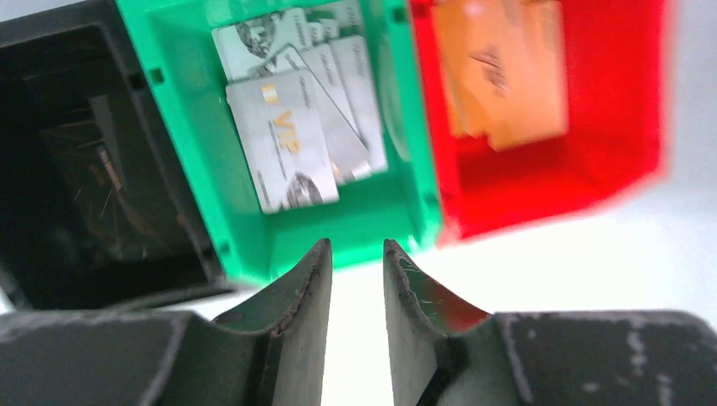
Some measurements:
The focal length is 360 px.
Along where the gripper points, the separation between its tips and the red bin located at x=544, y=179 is 9.2cm.
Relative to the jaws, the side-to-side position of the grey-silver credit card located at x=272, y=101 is 5.3cm left.
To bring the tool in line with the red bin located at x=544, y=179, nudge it right.
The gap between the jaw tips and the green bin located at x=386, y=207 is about 10.7cm.
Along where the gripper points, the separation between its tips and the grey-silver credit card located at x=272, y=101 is 11.4cm.
